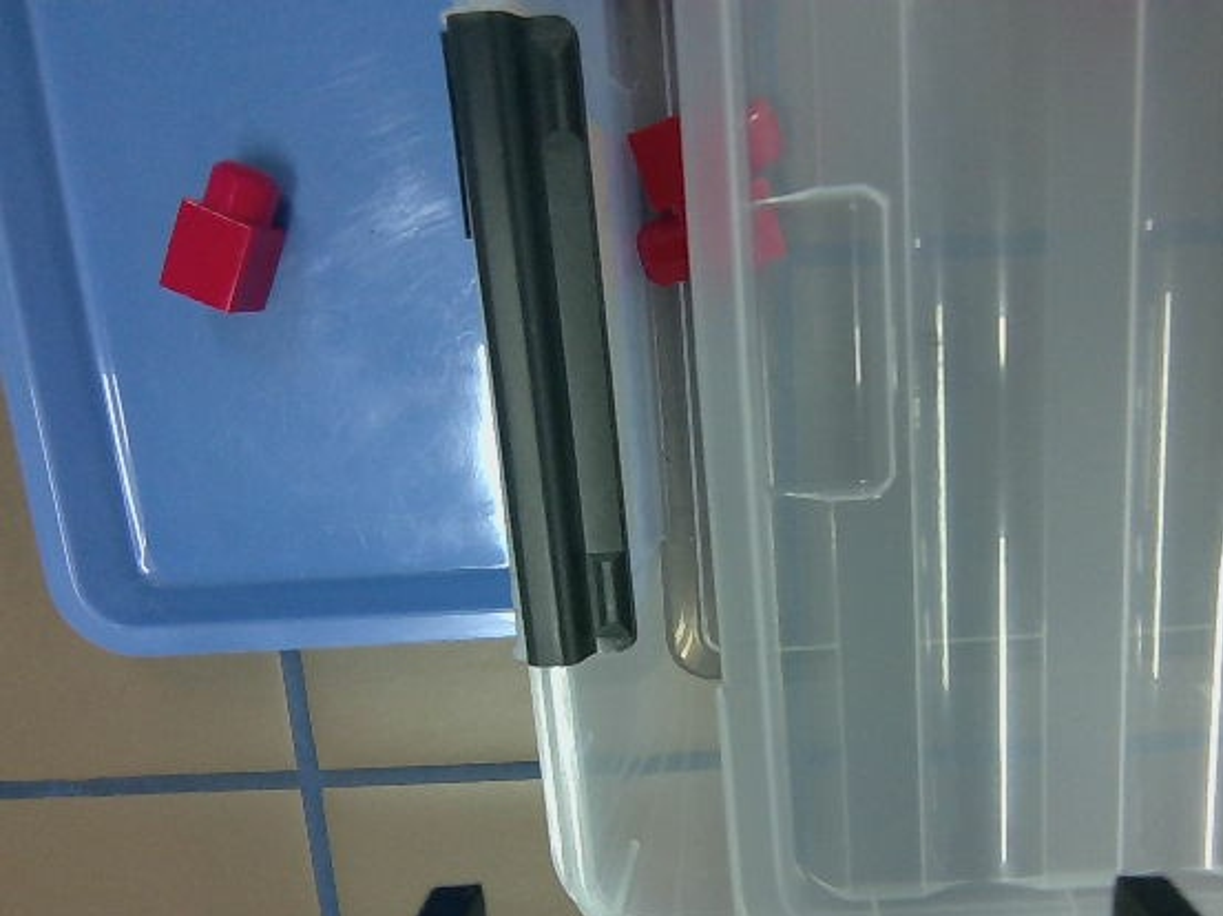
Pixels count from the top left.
the depth at the red block at pixel x=224, y=248 (mm)?
~415 millimeters.

The red block at pixel x=224, y=248: how long (mm)?
~60 millimeters.

